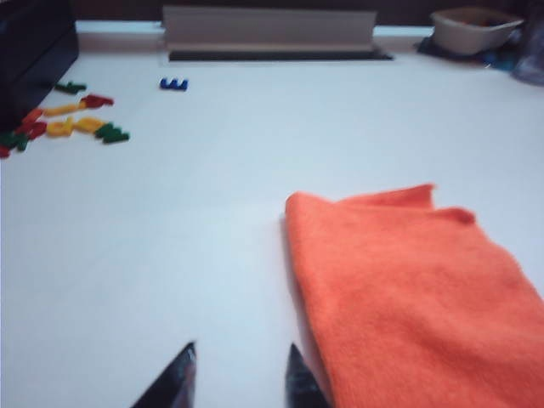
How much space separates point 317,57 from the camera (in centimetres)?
63.0

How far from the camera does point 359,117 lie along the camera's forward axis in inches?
18.40

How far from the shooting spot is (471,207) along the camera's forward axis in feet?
1.13

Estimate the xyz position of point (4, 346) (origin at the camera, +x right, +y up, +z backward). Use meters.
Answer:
(-0.150, -0.077, -0.210)

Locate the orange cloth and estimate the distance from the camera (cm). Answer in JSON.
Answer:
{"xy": [408, 290], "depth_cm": 23.9}

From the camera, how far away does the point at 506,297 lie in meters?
0.25

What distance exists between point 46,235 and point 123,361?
123 millimetres

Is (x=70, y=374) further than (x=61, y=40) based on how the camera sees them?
No

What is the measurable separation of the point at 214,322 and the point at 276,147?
21.4cm

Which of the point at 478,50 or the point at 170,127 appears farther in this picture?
the point at 478,50

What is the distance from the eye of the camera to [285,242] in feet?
0.95

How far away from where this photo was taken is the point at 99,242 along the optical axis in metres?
0.28

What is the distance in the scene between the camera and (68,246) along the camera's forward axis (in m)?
0.27

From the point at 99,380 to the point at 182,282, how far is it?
0.237 ft

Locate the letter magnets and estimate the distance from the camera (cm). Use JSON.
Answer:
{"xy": [91, 125], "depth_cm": 39.5}

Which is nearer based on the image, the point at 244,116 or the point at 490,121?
the point at 244,116

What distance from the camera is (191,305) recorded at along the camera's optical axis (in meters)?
0.24

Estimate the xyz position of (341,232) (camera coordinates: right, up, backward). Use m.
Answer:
(0.046, -0.020, -0.284)

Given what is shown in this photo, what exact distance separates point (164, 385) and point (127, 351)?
0.15 meters
